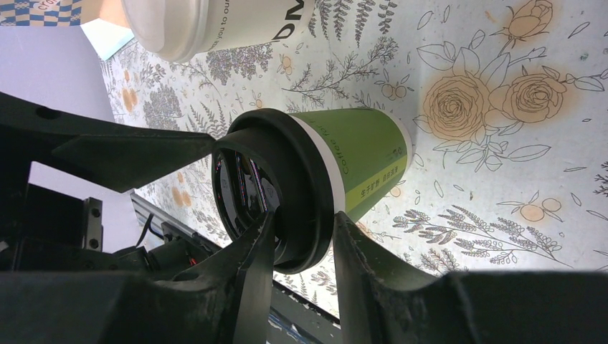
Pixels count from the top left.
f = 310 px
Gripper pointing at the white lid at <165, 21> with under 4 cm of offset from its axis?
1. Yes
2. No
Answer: 2
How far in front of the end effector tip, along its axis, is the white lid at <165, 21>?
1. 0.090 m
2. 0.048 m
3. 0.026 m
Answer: 1
